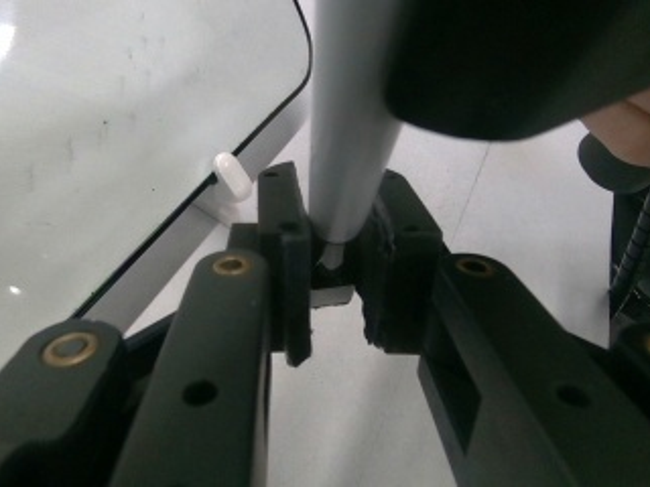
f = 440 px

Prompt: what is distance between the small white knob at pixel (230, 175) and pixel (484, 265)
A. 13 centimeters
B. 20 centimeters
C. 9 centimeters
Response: A.

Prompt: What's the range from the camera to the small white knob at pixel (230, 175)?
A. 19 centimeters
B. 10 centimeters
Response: A.

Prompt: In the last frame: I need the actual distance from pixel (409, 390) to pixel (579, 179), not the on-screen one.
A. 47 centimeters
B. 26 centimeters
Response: B.

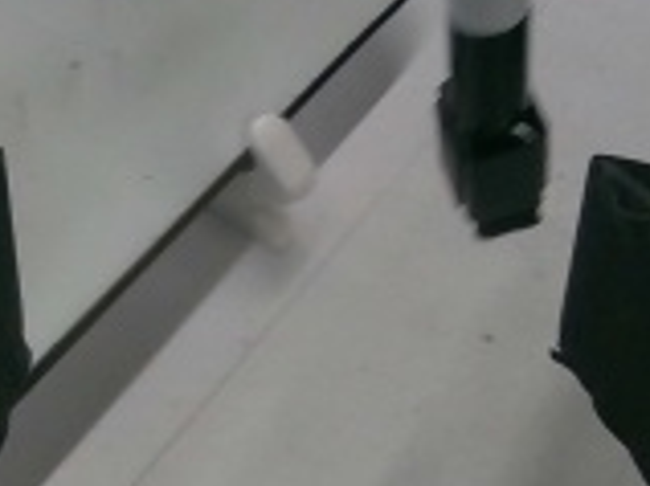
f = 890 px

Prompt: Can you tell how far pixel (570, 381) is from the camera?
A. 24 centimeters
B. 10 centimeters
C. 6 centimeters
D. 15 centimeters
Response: A.

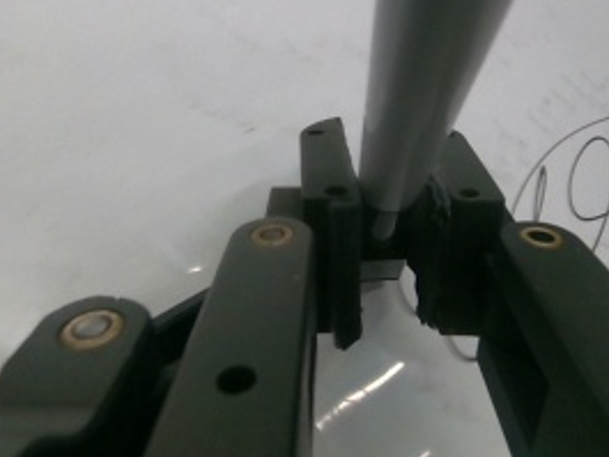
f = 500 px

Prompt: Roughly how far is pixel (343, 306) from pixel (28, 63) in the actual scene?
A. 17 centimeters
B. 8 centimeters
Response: B.

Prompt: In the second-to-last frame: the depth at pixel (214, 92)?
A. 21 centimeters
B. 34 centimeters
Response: A.

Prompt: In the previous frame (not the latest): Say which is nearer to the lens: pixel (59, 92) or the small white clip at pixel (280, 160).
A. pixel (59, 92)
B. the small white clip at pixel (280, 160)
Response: A.

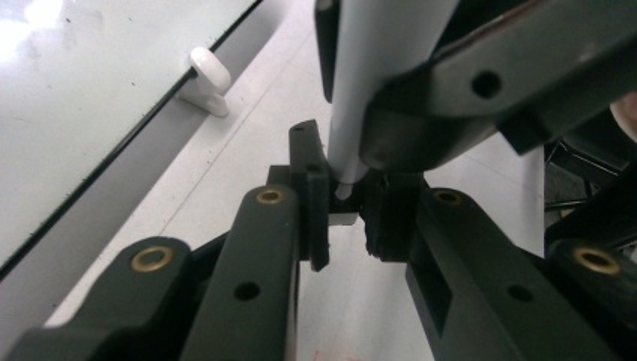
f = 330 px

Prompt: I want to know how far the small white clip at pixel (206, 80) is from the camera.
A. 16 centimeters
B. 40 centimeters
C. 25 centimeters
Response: A.

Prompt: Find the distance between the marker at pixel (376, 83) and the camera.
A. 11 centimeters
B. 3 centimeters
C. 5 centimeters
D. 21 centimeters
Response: C.

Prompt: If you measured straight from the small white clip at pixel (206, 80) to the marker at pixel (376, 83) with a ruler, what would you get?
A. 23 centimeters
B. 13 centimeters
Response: B.

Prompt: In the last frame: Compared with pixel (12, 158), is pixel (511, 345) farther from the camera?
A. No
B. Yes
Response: A.

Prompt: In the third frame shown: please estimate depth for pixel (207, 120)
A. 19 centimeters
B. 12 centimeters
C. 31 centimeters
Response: B.

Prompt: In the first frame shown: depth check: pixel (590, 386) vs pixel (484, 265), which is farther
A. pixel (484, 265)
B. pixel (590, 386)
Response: A.

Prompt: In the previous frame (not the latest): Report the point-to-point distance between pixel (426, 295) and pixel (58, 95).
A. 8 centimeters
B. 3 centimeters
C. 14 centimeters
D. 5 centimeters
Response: A.

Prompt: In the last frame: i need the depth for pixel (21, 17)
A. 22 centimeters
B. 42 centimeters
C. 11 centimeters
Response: C.

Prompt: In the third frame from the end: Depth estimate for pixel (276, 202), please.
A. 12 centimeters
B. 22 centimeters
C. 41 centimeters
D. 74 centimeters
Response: B.

